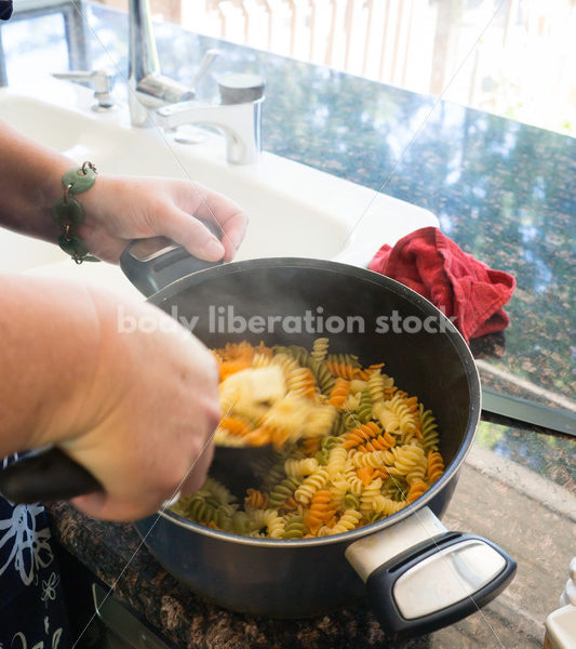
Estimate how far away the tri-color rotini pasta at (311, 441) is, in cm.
69.7
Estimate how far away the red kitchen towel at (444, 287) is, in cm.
94.4
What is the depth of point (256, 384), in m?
0.628
